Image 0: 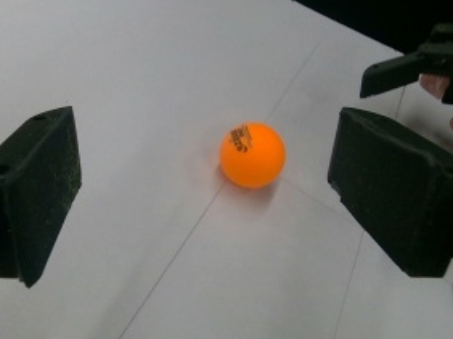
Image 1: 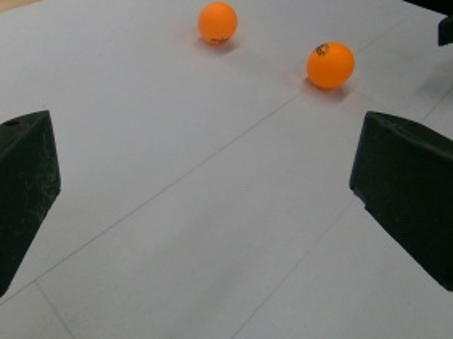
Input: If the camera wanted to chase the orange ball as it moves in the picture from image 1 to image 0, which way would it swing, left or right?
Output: left
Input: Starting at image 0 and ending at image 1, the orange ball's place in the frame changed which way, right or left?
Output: right
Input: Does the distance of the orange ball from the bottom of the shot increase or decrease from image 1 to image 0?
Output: decrease
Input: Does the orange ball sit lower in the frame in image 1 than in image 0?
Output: no
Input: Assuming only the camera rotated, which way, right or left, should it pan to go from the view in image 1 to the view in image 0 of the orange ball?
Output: right
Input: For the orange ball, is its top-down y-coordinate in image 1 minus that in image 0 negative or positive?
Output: negative
